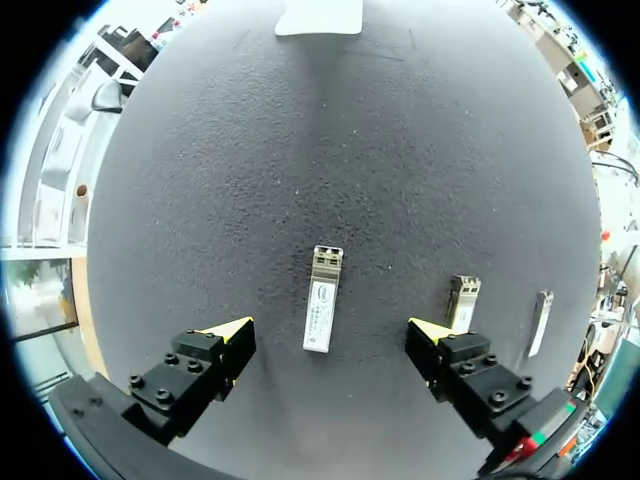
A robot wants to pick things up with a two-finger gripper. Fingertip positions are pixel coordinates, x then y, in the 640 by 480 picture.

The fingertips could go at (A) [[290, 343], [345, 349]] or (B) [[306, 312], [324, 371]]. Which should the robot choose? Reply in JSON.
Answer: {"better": "A", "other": "finger_hits_object"}

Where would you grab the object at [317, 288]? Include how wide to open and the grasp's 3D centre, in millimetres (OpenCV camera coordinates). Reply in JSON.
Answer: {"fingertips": [[313, 364], [351, 231]], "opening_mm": 76, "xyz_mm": [1, 30, 104]}

